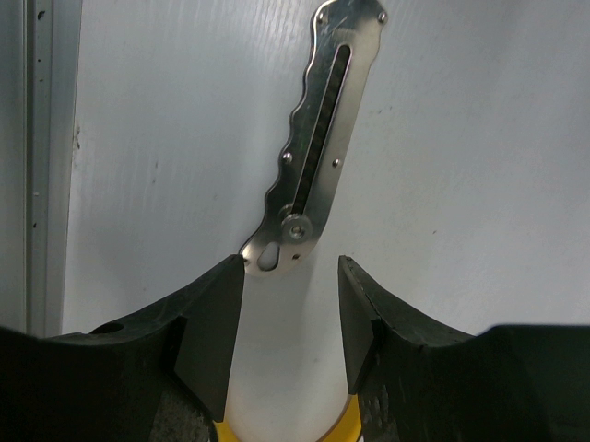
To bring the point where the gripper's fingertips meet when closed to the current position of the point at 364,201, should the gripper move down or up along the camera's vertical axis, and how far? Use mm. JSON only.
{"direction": "up", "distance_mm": 28}

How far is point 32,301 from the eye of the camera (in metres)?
0.17

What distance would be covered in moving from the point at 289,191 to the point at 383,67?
69 millimetres

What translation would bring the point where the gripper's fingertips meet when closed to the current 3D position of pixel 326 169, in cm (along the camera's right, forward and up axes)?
(1.7, 2.0, 4.2)

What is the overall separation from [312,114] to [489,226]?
119 millimetres

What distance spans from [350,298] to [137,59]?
0.12 m

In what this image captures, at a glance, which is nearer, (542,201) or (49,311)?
(49,311)

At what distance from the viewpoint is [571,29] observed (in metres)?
0.17

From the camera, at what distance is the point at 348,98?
0.16m

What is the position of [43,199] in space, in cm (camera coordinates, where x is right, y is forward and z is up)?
(-11.2, 15.5, 0.8)

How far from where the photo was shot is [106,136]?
0.486 ft

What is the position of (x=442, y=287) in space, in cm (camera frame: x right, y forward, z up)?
(8.2, 21.1, -4.1)

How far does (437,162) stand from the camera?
17.9 centimetres

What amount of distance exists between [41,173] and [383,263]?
0.546 ft

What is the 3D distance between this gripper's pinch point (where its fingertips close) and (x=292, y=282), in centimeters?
4.4

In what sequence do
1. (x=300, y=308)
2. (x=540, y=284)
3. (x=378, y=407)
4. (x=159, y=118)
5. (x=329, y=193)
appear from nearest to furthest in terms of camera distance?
(x=378, y=407) < (x=159, y=118) < (x=329, y=193) < (x=300, y=308) < (x=540, y=284)

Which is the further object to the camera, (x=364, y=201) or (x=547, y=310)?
(x=547, y=310)

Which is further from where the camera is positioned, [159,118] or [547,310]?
[547,310]

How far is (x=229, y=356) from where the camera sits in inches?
4.87

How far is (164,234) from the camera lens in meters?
0.17

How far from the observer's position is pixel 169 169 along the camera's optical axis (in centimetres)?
15.8

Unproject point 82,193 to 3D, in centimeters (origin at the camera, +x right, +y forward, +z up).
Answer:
(-9.5, 15.5, 1.1)

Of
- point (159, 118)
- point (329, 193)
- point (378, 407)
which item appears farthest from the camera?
point (329, 193)

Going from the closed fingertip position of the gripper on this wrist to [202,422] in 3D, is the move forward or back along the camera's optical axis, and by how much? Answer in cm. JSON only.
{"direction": "back", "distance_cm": 5.8}

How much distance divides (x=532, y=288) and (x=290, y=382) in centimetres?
16.1

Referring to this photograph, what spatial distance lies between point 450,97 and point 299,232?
0.10 m

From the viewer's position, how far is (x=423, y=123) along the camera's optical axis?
0.17 metres
